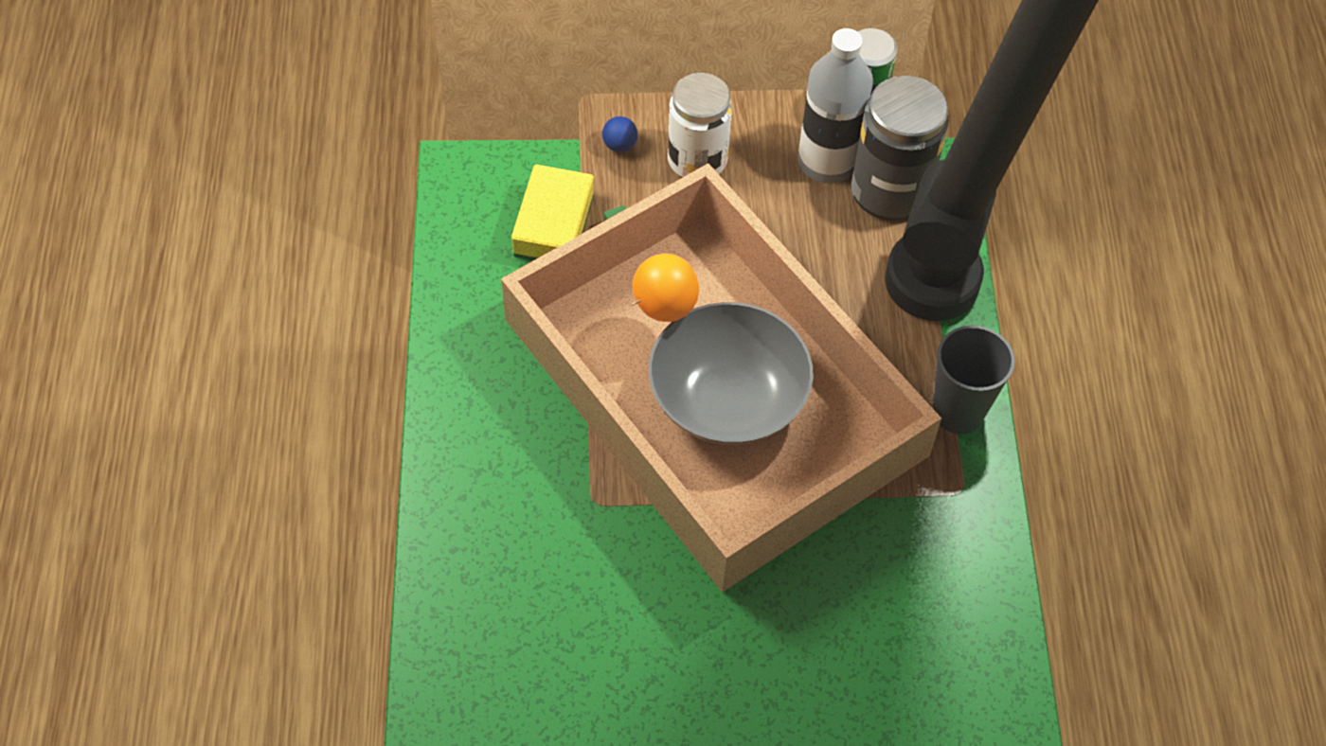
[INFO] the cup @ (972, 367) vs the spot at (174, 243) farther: the spot at (174, 243)
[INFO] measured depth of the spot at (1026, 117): 1.60 m
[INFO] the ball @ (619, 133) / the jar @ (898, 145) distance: 0.31 m
